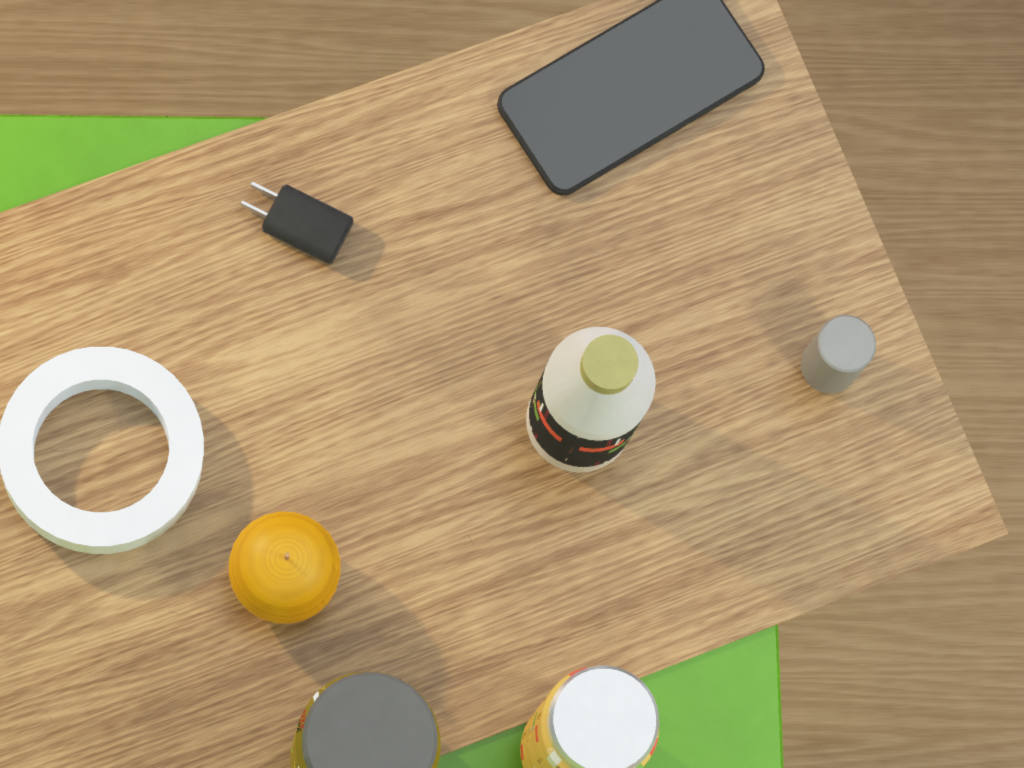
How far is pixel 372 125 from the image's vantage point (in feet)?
6.604

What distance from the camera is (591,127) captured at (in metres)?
2.017

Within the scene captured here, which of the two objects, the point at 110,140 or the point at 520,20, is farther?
the point at 520,20

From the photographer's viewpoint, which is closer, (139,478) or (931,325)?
(139,478)

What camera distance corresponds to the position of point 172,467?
1930 mm

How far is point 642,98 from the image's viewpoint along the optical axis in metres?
2.025

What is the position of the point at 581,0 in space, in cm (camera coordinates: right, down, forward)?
(5.5, -30.4, 274.8)

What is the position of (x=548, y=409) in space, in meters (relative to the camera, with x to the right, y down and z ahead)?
(0.020, 0.014, 1.896)

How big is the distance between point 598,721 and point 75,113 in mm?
1027

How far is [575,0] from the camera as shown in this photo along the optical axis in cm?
274.7

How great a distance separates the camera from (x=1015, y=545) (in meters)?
2.680

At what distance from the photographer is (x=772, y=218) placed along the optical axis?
2024 millimetres

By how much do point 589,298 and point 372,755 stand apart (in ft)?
1.055

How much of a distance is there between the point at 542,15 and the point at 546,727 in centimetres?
102.9

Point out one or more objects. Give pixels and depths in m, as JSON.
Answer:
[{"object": "cylinder", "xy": [838, 354], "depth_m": 1.952}, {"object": "charger", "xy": [304, 222], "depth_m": 1.978}]

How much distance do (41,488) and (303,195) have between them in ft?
0.743

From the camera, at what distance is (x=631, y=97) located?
6.641ft
